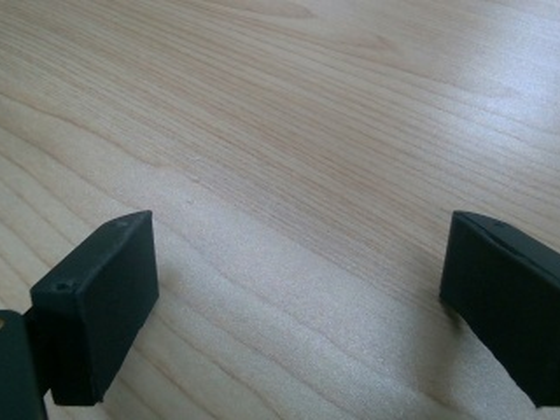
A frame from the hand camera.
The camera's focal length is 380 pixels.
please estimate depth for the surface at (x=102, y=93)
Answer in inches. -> 5.3 inches
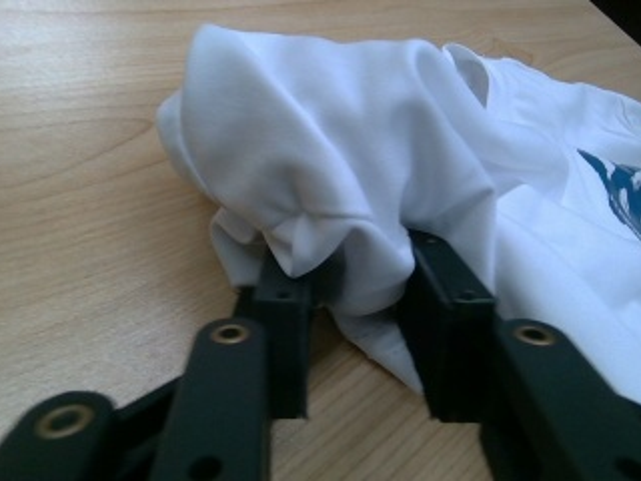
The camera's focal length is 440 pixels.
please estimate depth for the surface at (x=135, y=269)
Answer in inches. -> 3.9 inches
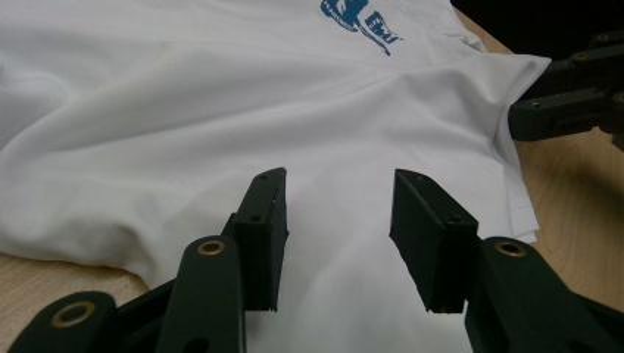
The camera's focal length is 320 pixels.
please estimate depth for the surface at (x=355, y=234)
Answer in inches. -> 4.6 inches
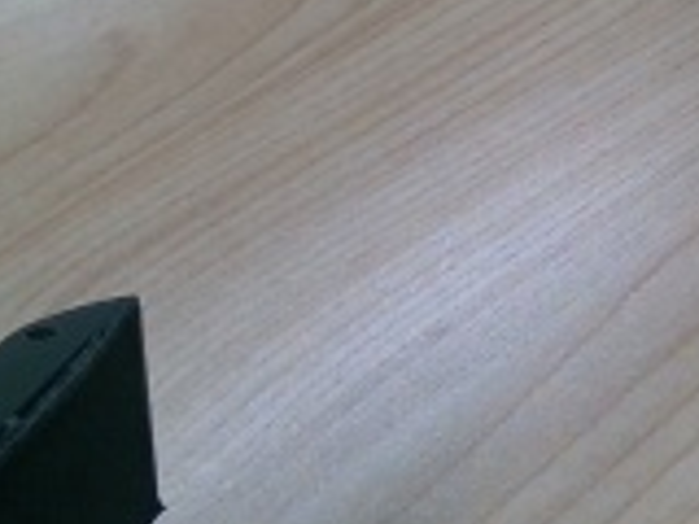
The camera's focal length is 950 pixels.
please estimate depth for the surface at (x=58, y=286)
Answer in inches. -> 6.6 inches
